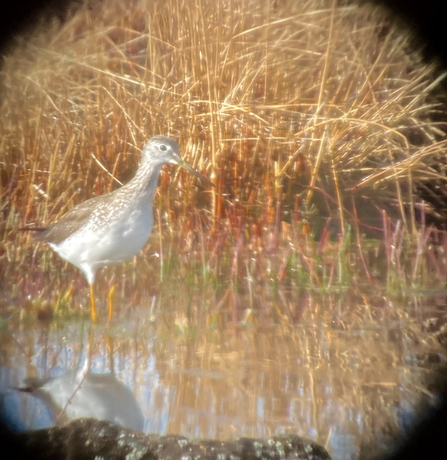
How far is the greater yellowlegs located at (113, 218) to pixel (312, 314)?
263 millimeters.
How far is pixel (307, 351) to pixel (195, 207)?
217 millimeters.
Let me know the depth of pixel (312, 314).
1027 millimeters.
The greater yellowlegs located at (113, 218) — depth?
1018 millimeters.
